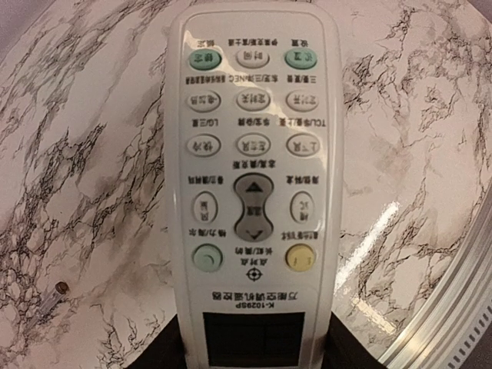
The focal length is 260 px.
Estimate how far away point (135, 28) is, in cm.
26.3
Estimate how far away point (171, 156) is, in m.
0.067
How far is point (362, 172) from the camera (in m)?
0.231
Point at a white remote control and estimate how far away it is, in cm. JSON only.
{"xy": [254, 149], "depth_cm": 6.6}
